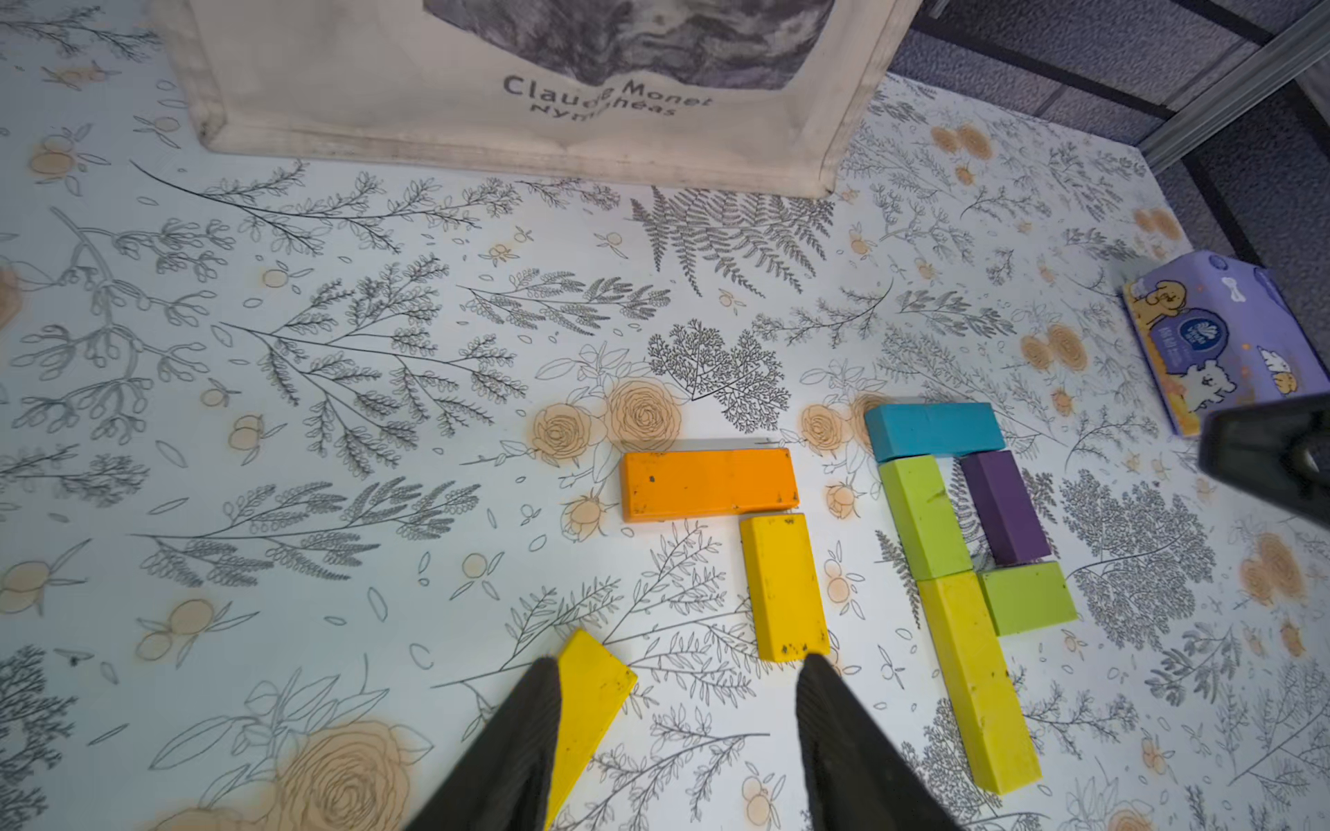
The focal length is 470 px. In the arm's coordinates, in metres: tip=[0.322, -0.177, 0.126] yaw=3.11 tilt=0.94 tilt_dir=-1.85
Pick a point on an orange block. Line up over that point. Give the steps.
Orange block: pixel (708, 483)
Spot straight below the gripper: (591, 660)
Error right in the image ≈ 0.051 m
Error up in the image ≈ 0.070 m
Image right, in the arm's axes = (cos(yaw), sin(yaw)) = (cos(3.11), sin(3.11)) = (-1.000, 0.032)
Image up, in the arm's axes = (-sin(yaw), cos(yaw)) = (-0.032, -1.000)
Move = error right * image right + error up * image up = 0.051 * (-1.000, 0.032) + 0.070 * (-0.032, -1.000) = (-0.053, -0.068) m
New position = tip + move = (0.322, -0.177) + (-0.053, -0.068) = (0.269, -0.245) m
Distance to move = sqrt((-0.053)^2 + (-0.068)^2) = 0.086 m
Lined up before moving (within 0.02 m)? 0.086 >= 0.02, so no
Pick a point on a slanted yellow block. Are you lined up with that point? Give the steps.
Slanted yellow block: pixel (594, 691)
Spot straight below the gripper: (591, 660)
Error right in the image ≈ 0.001 m
Error up in the image ≈ -0.010 m
Image right, in the arm's axes = (cos(yaw), sin(yaw)) = (cos(3.11), sin(3.11)) = (-1.000, 0.032)
Image up, in the arm's axes = (-sin(yaw), cos(yaw)) = (-0.032, -1.000)
Move = error right * image right + error up * image up = 0.001 * (-1.000, 0.032) + (-0.010) * (-0.032, -1.000) = (-0.001, 0.010) m
New position = tip + move = (0.322, -0.177) + (-0.001, 0.010) = (0.321, -0.167) m
Distance to move = sqrt((-0.001)^2 + 0.010^2) = 0.010 m
Lined up (within 0.02 m)? 0.010 < 0.02, so yes
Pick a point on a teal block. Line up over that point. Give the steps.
Teal block: pixel (932, 430)
Spot straight below the gripper: (591, 660)
Error right in the image ≈ 0.193 m
Error up in the image ≈ 0.112 m
Image right, in the arm's axes = (cos(yaw), sin(yaw)) = (cos(3.11), sin(3.11)) = (-1.000, 0.032)
Image up, in the arm's axes = (-sin(yaw), cos(yaw)) = (-0.032, -1.000)
Move = error right * image right + error up * image up = 0.193 * (-1.000, 0.032) + 0.112 * (-0.032, -1.000) = (-0.197, -0.106) m
New position = tip + move = (0.322, -0.177) + (-0.197, -0.106) = (0.125, -0.283) m
Distance to move = sqrt((-0.197)^2 + (-0.106)^2) = 0.224 m
Lined up before moving (within 0.02 m)? 0.224 >= 0.02, so no
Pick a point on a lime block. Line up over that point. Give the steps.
Lime block: pixel (925, 518)
Spot straight below the gripper: (591, 660)
Error right in the image ≈ 0.175 m
Error up in the image ≈ 0.063 m
Image right, in the arm's axes = (cos(yaw), sin(yaw)) = (cos(3.11), sin(3.11)) = (-1.000, 0.032)
Image up, in the arm's axes = (-sin(yaw), cos(yaw)) = (-0.032, -1.000)
Move = error right * image right + error up * image up = 0.175 * (-1.000, 0.032) + 0.063 * (-0.032, -1.000) = (-0.177, -0.057) m
New position = tip + move = (0.322, -0.177) + (-0.177, -0.057) = (0.145, -0.234) m
Distance to move = sqrt((-0.177)^2 + (-0.057)^2) = 0.186 m
Lined up before moving (within 0.02 m)? 0.186 >= 0.02, so no
